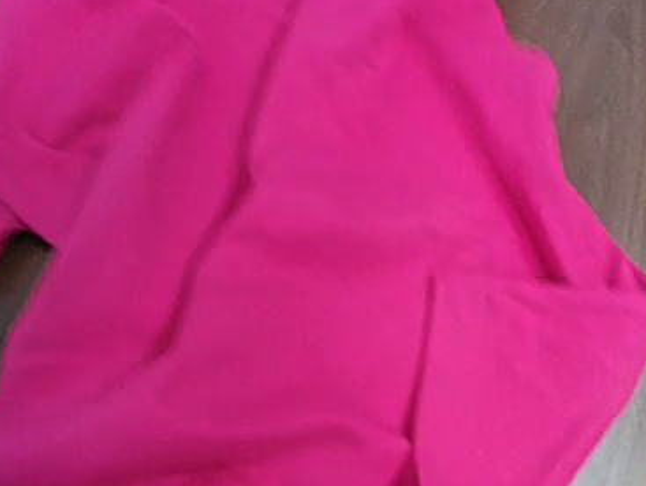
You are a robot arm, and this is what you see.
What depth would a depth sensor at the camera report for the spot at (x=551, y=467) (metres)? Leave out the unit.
0.22
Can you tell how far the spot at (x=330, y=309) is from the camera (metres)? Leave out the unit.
0.24
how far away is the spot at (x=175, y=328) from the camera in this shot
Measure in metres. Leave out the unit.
0.22
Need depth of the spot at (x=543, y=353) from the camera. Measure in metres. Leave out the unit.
0.24
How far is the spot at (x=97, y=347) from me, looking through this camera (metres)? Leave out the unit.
0.22
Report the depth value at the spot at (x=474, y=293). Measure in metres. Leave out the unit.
0.25
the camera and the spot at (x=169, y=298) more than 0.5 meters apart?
no
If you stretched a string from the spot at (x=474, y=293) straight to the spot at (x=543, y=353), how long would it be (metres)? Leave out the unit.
0.04
